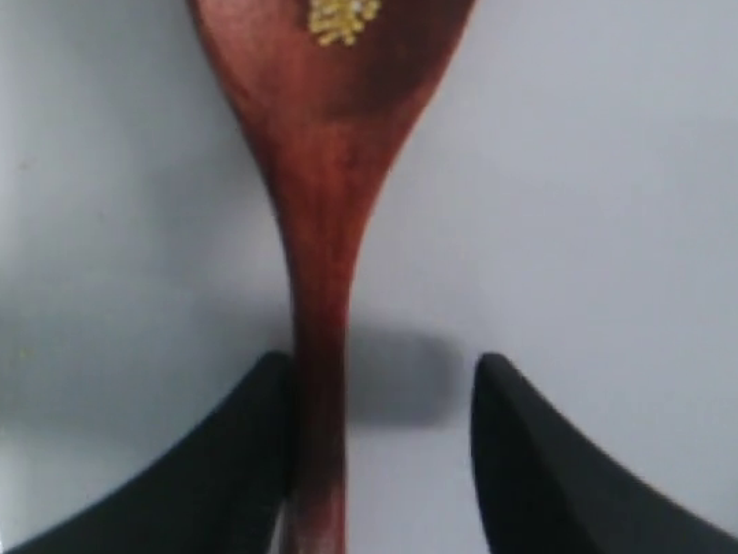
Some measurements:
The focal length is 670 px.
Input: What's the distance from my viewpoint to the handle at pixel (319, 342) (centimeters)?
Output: around 10.3 cm
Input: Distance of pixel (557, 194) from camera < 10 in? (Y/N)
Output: Y
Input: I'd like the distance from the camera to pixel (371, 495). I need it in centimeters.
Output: around 13.7 cm
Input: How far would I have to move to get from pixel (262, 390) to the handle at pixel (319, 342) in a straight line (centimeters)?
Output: around 1.1 cm
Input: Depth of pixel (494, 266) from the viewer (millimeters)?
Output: around 119 mm
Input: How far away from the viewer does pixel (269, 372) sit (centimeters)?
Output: around 10.9 cm
